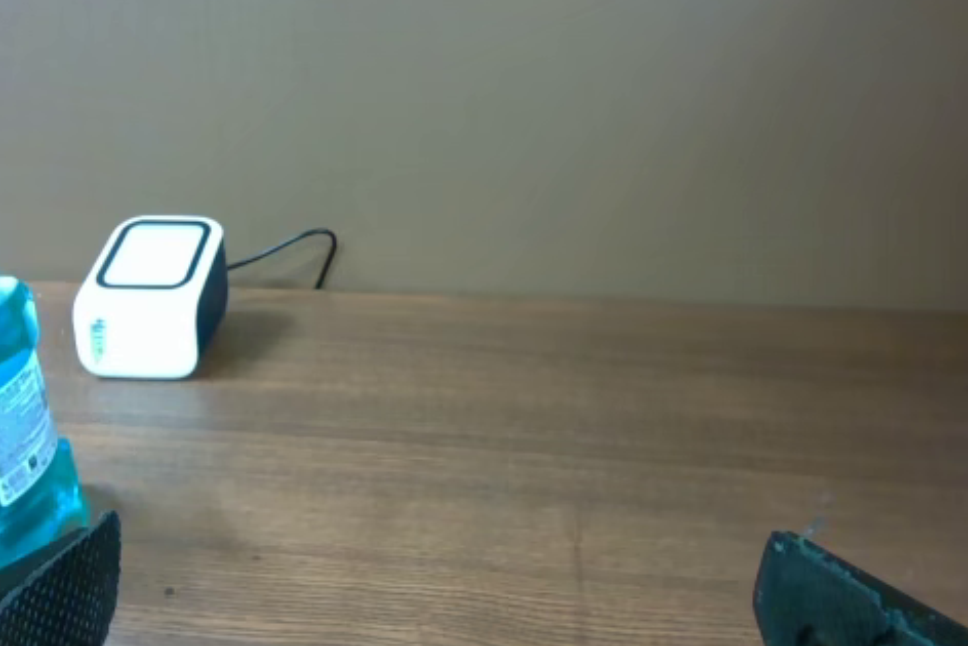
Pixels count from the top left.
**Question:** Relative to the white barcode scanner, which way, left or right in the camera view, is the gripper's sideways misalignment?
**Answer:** right

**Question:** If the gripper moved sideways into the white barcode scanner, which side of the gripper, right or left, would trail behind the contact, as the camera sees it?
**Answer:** right

